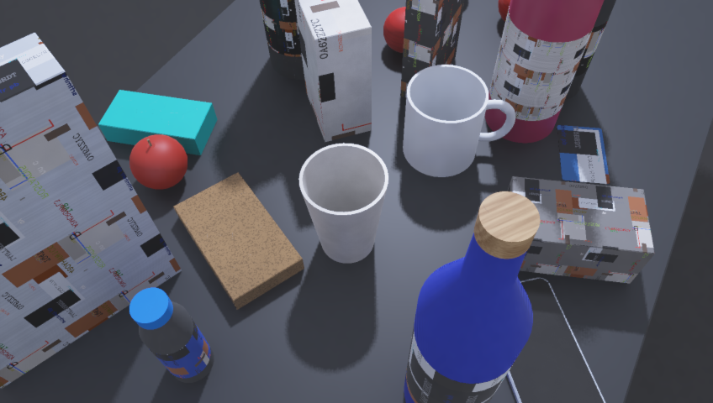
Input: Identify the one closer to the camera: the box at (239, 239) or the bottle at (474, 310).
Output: the bottle
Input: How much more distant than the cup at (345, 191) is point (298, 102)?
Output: ~14.2 centimeters
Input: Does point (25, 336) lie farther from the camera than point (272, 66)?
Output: no
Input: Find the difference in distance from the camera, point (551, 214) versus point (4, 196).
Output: ~15.8 centimeters
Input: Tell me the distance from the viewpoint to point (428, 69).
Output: ~64.2 centimeters
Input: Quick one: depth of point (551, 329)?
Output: ~55.7 centimeters
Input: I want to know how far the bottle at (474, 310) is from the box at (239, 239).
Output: ~33.2 centimeters
